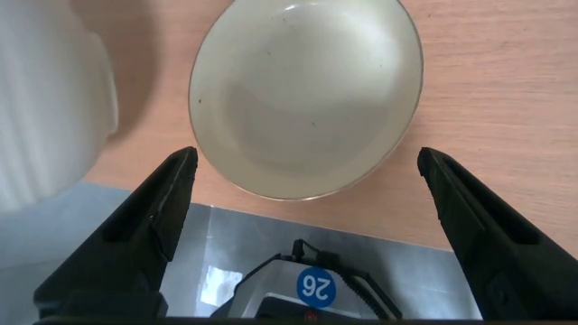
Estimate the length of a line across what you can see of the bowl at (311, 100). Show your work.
Actual size ≈ 14.4 cm
Endpoints: (189, 100), (418, 100)
Size in pixels = 418 − 189 = 229 px
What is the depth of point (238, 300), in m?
0.807
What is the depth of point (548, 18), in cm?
17.5
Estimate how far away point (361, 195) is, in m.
0.189
